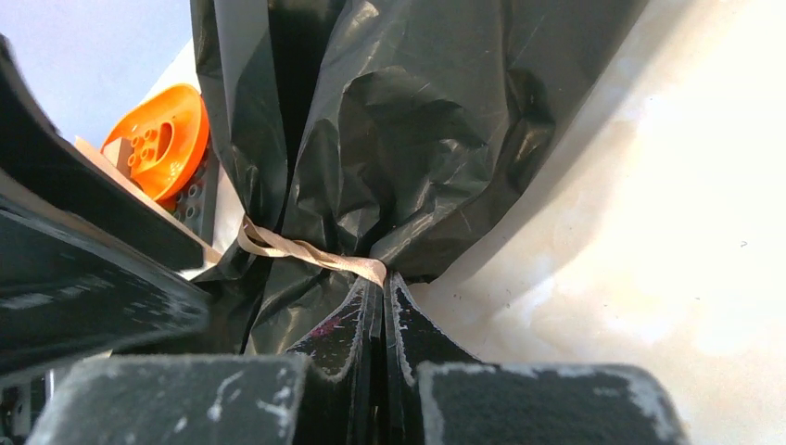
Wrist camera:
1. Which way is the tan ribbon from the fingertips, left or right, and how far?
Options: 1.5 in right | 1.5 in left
1.5 in left
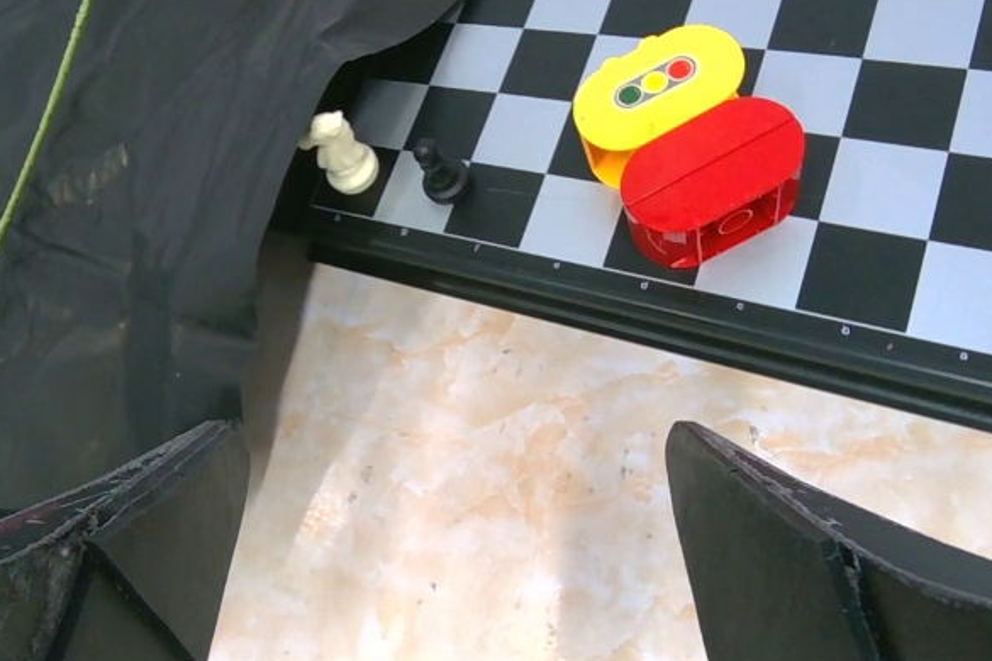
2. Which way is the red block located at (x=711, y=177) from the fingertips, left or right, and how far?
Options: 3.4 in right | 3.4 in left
3.4 in right
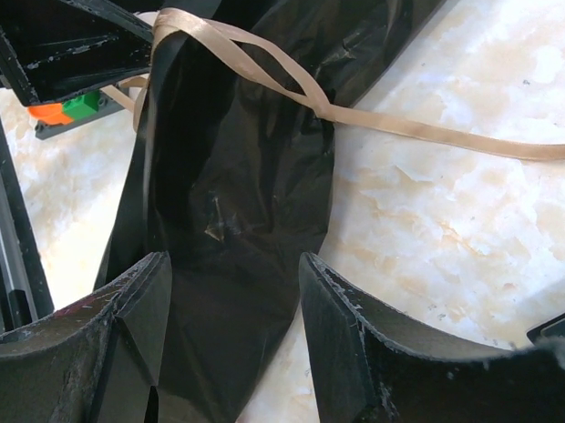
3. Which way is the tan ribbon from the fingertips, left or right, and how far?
0.3 in left
